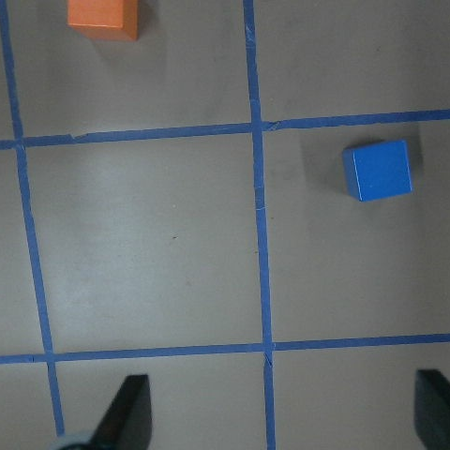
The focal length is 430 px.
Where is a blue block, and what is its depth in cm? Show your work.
Location: (378, 169)
Edge pixels: (346, 176), (408, 165)
Size in the image = √((408 - 346)² + (176 - 165)²) = 63 px
Real size ≈ 5.9 cm
Distance from the camera = focal length × real size / size in the image = 430 × 5.9 / 63 = 40.3 cm
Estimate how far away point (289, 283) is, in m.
0.473
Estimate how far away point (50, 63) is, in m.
0.436
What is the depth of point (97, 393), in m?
0.498
